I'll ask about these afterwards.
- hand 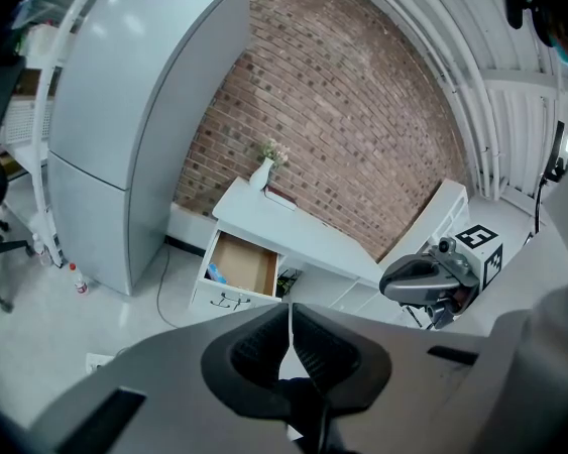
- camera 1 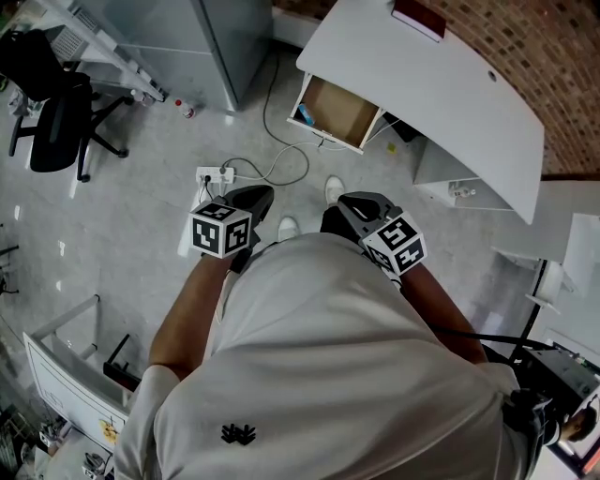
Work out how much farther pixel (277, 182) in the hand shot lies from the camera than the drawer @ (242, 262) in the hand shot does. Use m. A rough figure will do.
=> ~0.4 m
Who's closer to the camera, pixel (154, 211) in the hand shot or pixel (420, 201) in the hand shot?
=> pixel (154, 211) in the hand shot
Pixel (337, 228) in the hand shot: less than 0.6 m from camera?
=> no
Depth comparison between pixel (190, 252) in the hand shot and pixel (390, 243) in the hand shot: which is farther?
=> pixel (390, 243) in the hand shot
